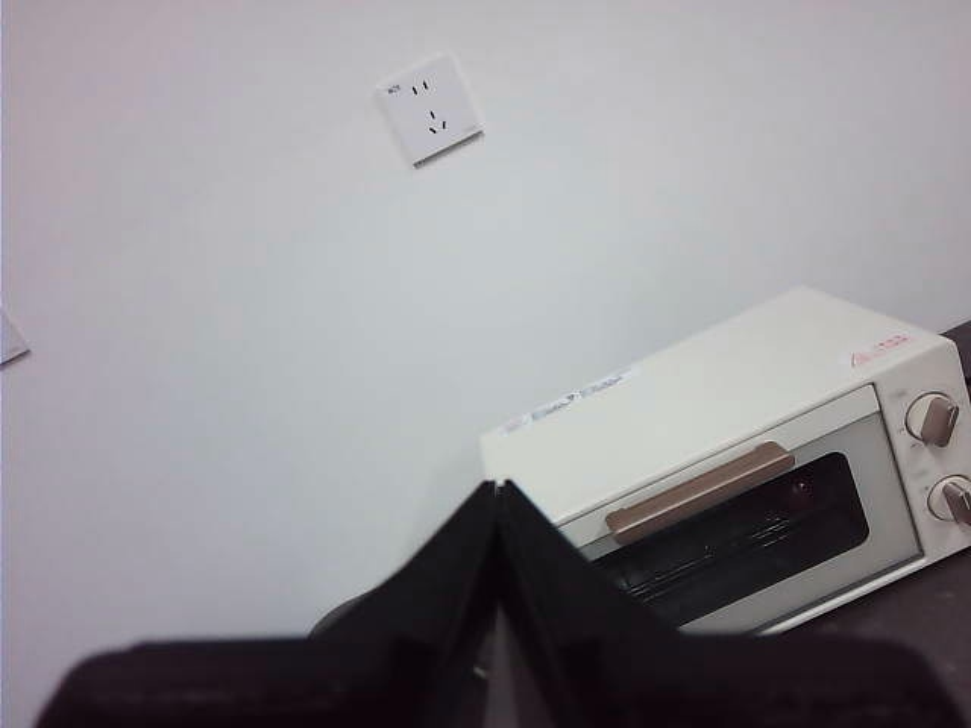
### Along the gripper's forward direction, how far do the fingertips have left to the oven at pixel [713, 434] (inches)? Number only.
13.9

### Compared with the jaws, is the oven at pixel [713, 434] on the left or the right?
right

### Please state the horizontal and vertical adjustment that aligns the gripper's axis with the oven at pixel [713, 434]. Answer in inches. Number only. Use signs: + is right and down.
6.2, 6.1

